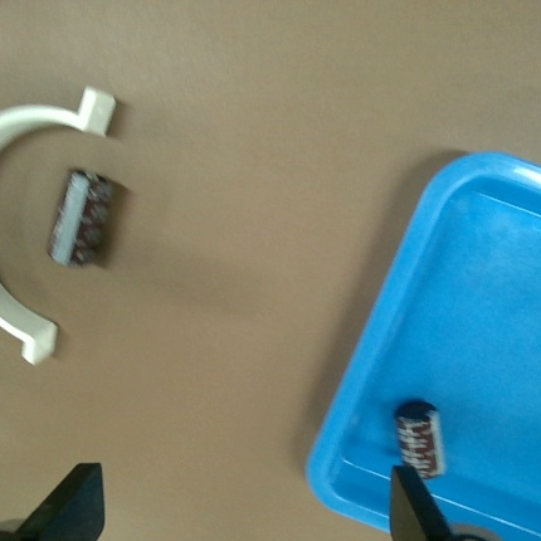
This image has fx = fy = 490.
Question: Give a pixel on a bright blue tray, and its distance along the optical axis in inches. Format: JSON
Answer: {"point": [525, 316], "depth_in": 12.6}

Question: How long do you think the small dark electrolytic capacitor at (419,438) is? [inches] Format: JSON
Answer: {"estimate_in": 2.1}

